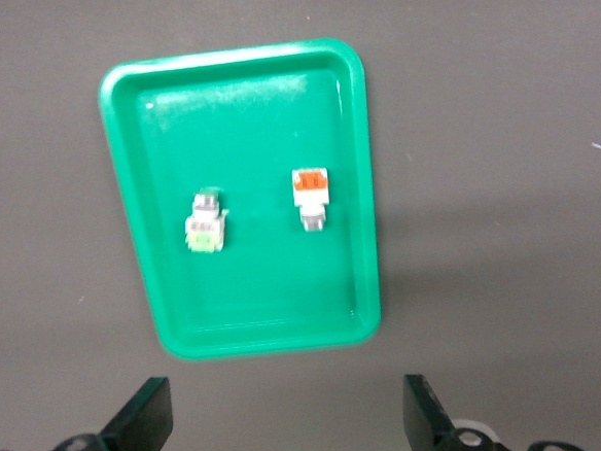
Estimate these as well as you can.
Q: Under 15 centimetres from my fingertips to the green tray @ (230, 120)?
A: no
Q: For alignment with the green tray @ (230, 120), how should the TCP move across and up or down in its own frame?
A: 8.0 centimetres left, 17.8 centimetres up
